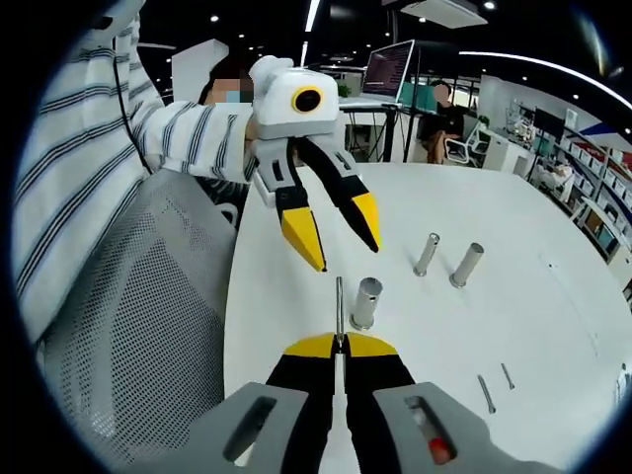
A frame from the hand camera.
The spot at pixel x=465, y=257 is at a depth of 21.6 centimeters.
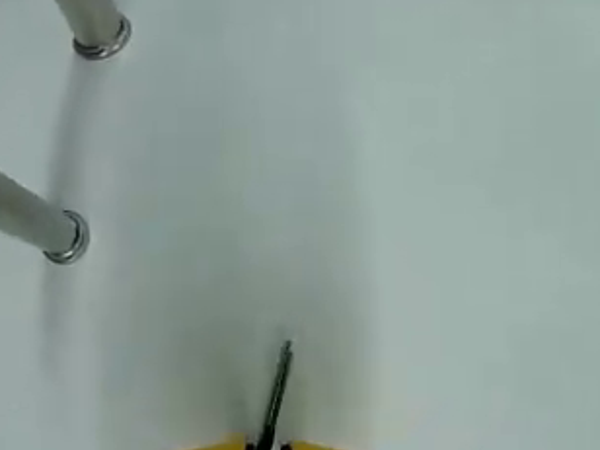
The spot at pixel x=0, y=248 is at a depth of 12.0 centimeters.
